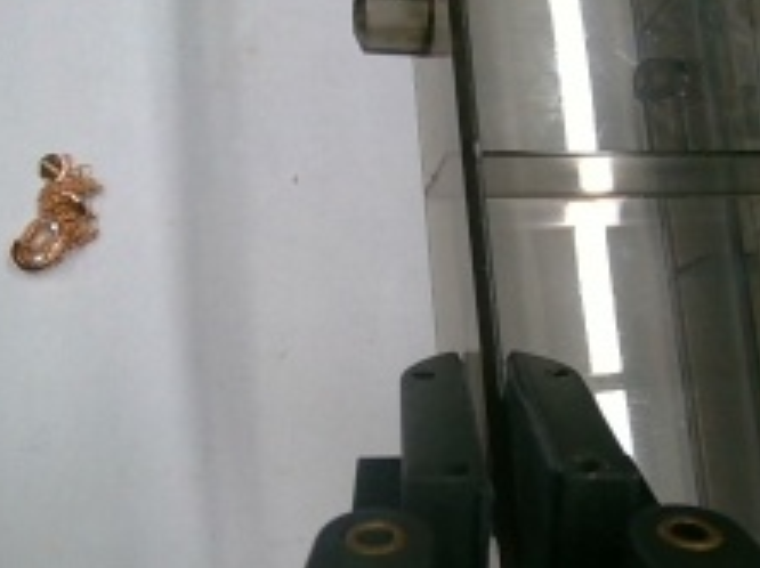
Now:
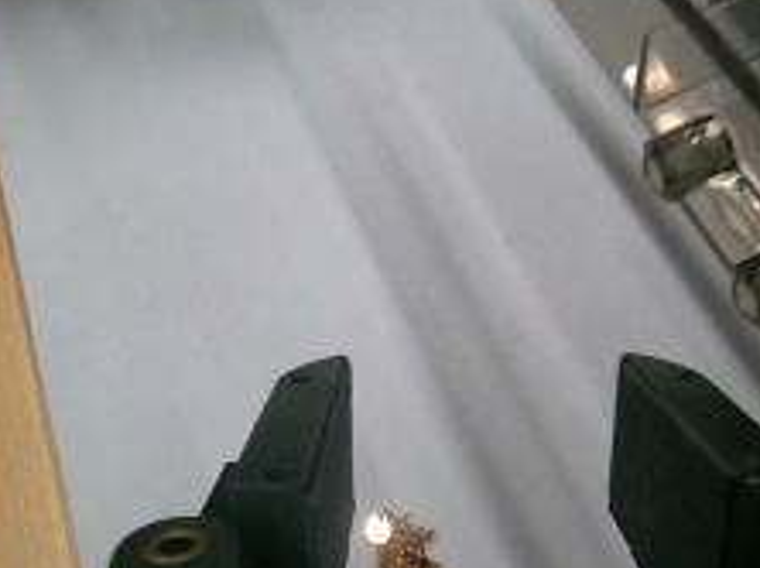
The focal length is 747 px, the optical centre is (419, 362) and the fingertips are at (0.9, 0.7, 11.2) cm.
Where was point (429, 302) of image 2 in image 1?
out of view
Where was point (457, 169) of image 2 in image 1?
out of view
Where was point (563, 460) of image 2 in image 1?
[244, 172]
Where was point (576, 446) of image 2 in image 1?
[262, 165]
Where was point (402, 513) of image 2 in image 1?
[79, 161]
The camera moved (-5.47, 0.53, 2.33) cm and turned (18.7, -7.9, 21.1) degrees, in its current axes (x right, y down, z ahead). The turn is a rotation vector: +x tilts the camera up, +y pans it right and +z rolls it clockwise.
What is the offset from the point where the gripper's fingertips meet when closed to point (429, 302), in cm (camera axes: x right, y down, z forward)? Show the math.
Same point in image 1: out of view, so can't triangulate
Depth ≈ 19.7 cm
Right of the camera = (x - centre x) * depth / focal length = (429 - 419) * 19.7 / 747 = 0.3 cm
Down from the camera = (y - centre y) * depth / focal length = (302 - 362) * 19.7 / 747 = -1.6 cm
Offset = (right, down, depth) - fingertips = (0.3, -1.6, 19.7) - (0.9, 0.7, 11.2) = (-0.6, -2.3, 8.5) cm
Between the fingers? no
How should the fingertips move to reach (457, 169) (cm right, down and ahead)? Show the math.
Same point in image 1: out of view, so can't triangulate
Depth ≈ 21.7 cm
Right of the camera = (x - centre x) * depth / focal length = (457 - 419) * 21.7 / 747 = 1.1 cm
Down from the camera = (y - centre y) * depth / focal length = (169 - 362) * 21.7 / 747 = -5.6 cm
Offset = (right, down, depth) - fingertips = (1.1, -5.6, 21.7) - (0.9, 0.7, 11.2) = (0.2, -6.3, 10.5) cm
Between the fingers? no
